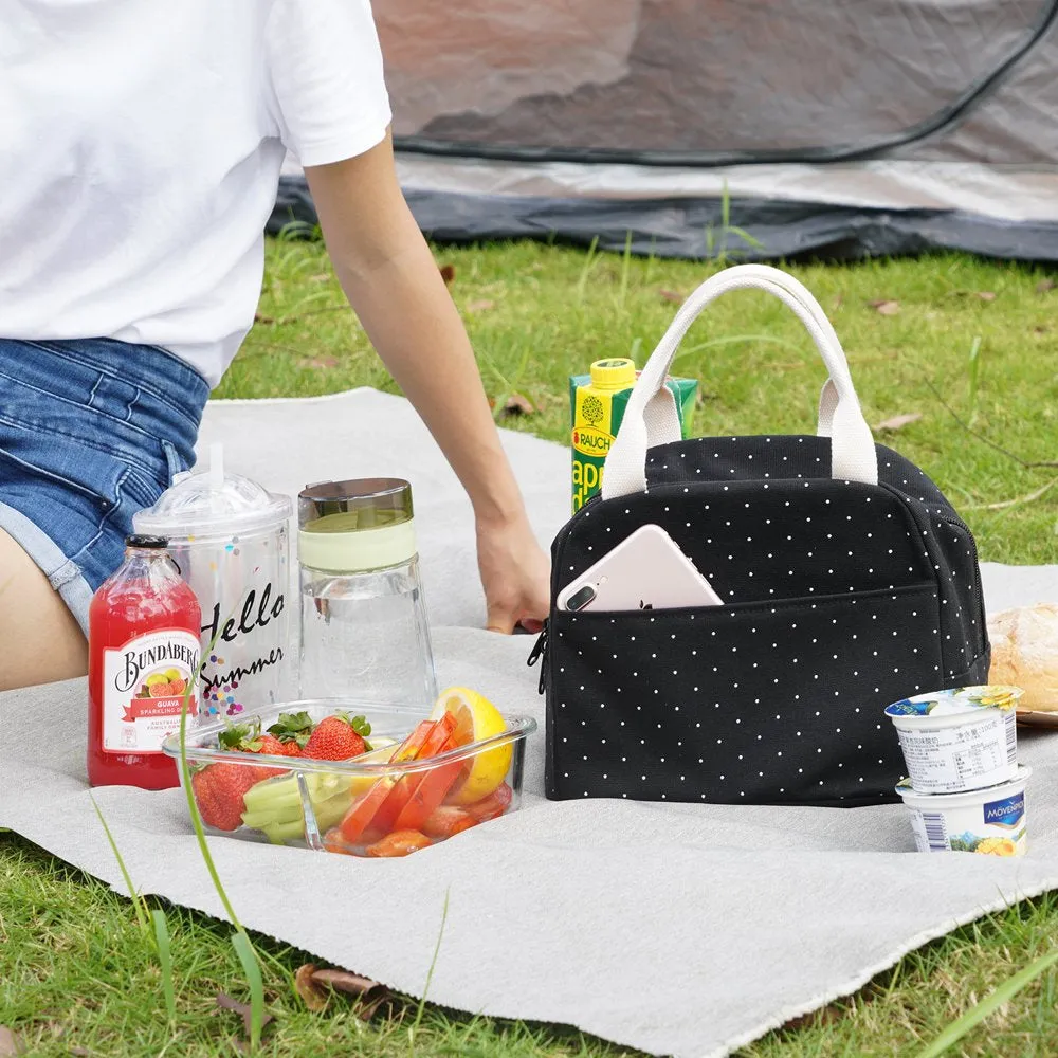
how long is the thing, the glass juice bottle seen at (139, 667)
Tell me briefly. Looks like 0.16 m.
Measured side to side, is the glass juice bottle seen at (139, 667) larger than 0.03 m? Write 1 for yes and 0 for no. 1
Let me know the length of the glass food container seen at (356, 784). Answer in a sentence. I make the glass food container seen at (356, 784) about 0.21 m.
Give me the width of the clear plastic tumbler seen at (363, 595), please. Answer in a sentence. I'd estimate 0.08 m.
To pick up the black polka dot lunch bag seen at (784, 595), how wide is it across? Tell me briefly. About 0.28 m, judging by the image.
